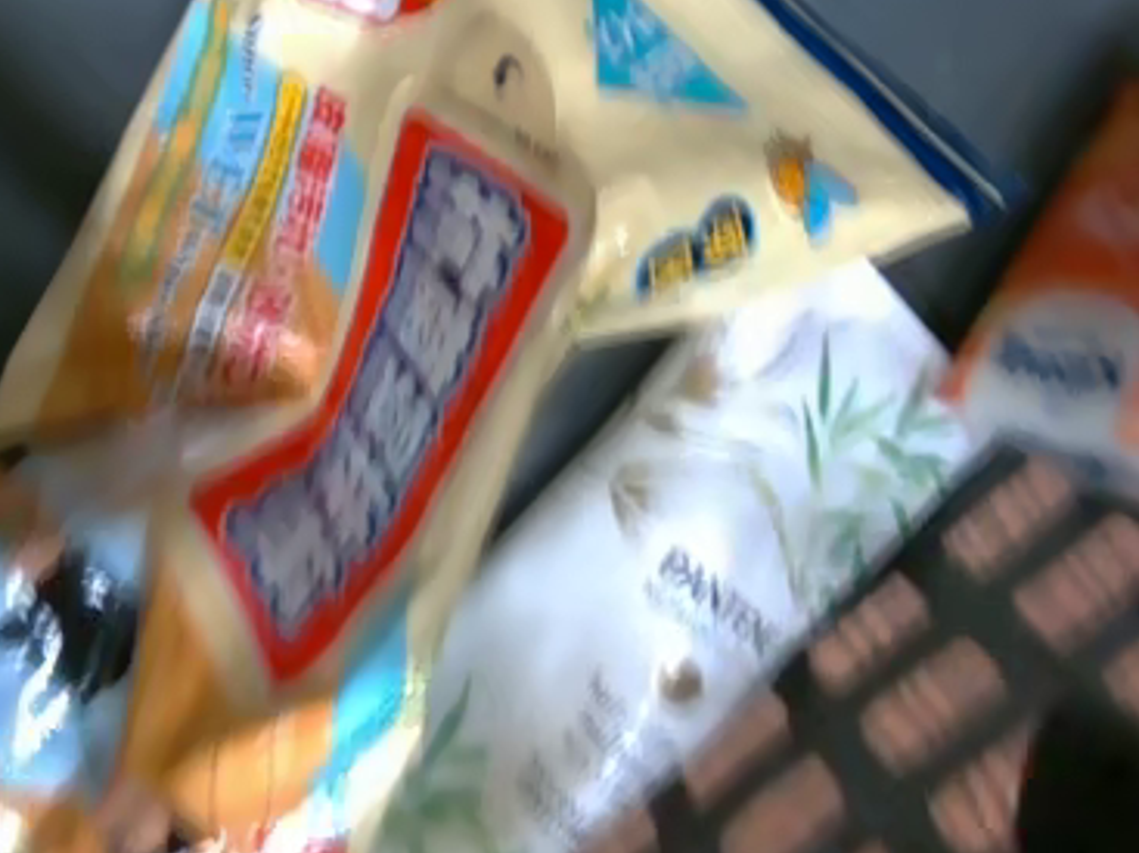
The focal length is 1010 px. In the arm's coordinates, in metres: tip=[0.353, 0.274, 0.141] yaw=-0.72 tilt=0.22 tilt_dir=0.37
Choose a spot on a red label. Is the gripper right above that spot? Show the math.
Red label: pixel (311, 513)
Spot straight below the gripper: (440, 539)
Error right in the picture: about -0.020 m
Error up in the picture: about -0.007 m, ignoring height (the point only appears above the landing spot because of the viewpoint)
Picture right, in the arm's axes = (cos(yaw), sin(yaw)) = (cos(-0.72), sin(-0.72)) = (0.752, -0.659)
Picture up, in the arm's axes = (-sin(yaw), cos(yaw)) = (0.659, 0.752)
Move = error right * picture right + error up * picture up = -0.020 * (0.752, -0.659) + (-0.007) * (0.659, 0.752) = (-0.020, 0.008) m
Goal = tip + move = (0.353, 0.274) + (-0.020, 0.008) = (0.333, 0.282) m
Distance to move = sqrt((-0.020)^2 + 0.008^2) = 0.022 m
Lined up (within 0.02 m)? 0.022 >= 0.02, so no
